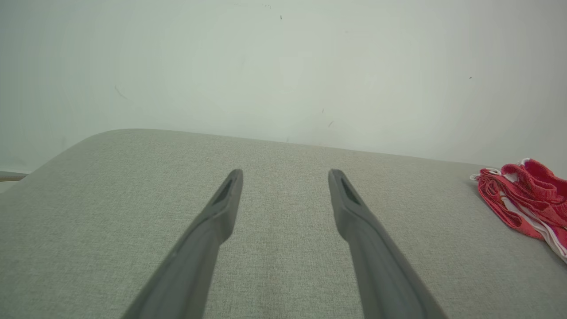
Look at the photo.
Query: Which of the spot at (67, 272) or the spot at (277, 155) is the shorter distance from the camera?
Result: the spot at (67, 272)
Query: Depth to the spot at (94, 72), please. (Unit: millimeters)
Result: approximately 518 mm
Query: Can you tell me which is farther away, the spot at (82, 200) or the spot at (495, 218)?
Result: the spot at (495, 218)
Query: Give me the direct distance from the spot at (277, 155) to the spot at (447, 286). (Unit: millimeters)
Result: approximately 290 mm
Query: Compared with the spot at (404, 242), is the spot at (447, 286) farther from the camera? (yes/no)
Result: no
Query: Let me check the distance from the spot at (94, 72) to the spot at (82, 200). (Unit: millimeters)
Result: approximately 440 mm
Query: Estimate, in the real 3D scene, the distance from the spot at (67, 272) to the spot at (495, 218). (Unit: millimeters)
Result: approximately 547 mm
